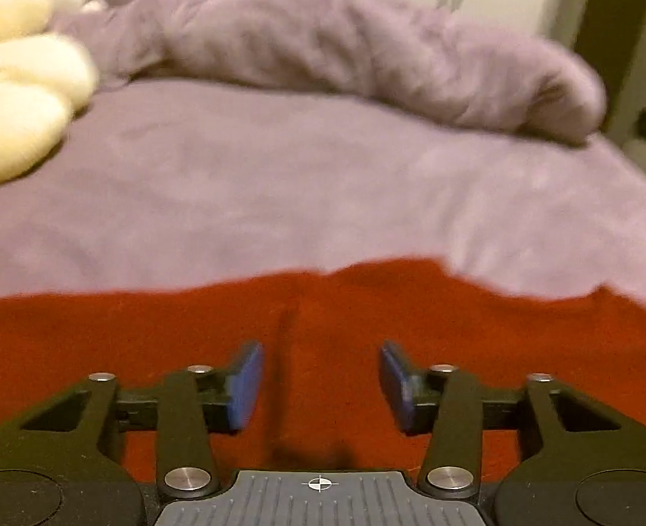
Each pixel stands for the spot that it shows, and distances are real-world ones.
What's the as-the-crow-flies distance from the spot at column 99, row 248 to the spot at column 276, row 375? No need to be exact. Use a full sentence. As the crow flies, the spot at column 99, row 248 to the spot at column 276, row 375 is 18 centimetres.
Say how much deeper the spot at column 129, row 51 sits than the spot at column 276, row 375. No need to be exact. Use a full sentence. Subtracting the depth of the spot at column 276, row 375 from that of the spot at column 129, row 51 gives 37 centimetres.
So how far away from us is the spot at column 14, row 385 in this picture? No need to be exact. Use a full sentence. From where the picture was taken, the spot at column 14, row 385 is about 20 centimetres away.
